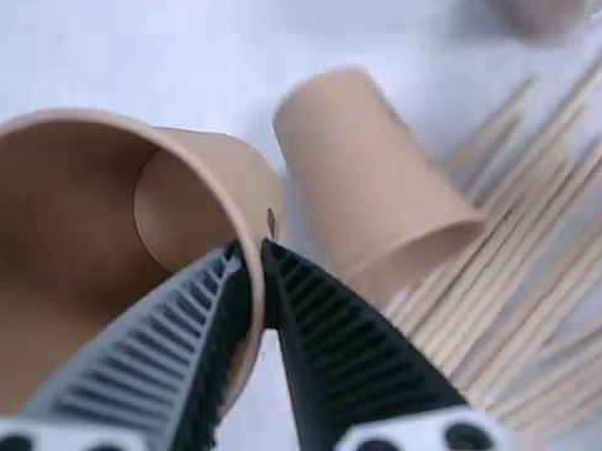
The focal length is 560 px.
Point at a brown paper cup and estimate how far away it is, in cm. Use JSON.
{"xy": [389, 220], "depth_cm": 21.4}
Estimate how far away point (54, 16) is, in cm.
36.2
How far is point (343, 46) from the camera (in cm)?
30.4
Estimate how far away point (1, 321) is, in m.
0.15
